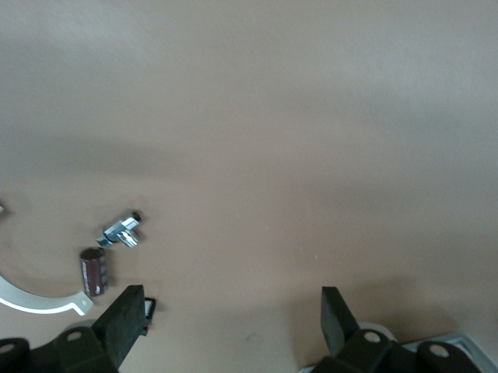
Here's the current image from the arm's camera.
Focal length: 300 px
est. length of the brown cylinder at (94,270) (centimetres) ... 6.6
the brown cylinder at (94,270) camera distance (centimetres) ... 39.0
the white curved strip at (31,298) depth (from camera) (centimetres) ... 42.7
